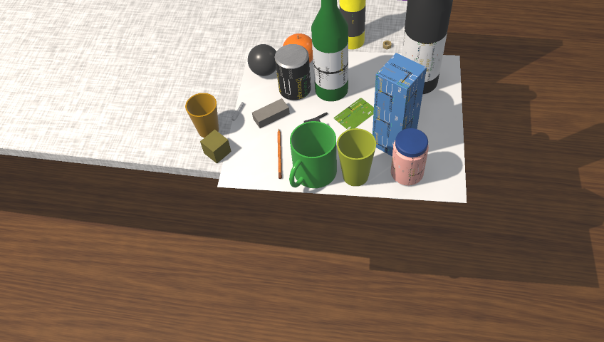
<question>closer one? the block at (271, 113) / the box at (397, 100)</question>
<answer>The box is closer to the camera.</answer>
<question>Say the depth of the card at (355, 114). (Unit: feet)</question>
<answer>It's roughly 4.4 ft from the lens.</answer>
<question>How far from the card at (355, 114) is the box at (397, 100) (feet)?</question>
<answer>Best guess: 0.7 ft.</answer>
<question>Kindly provide the distance between the block at (271, 113) and the surface at (332, 27). (Unit: feet)</question>
<answer>roughly 0.8 ft</answer>
<question>2 ft: is the surface at (332, 27) farther than that from the camera?</question>
<answer>Yes.</answer>
<question>distance from the surface at (56, 269) to the surface at (286, 115) (feet)?</question>
<answer>It's about 3.3 ft.</answer>
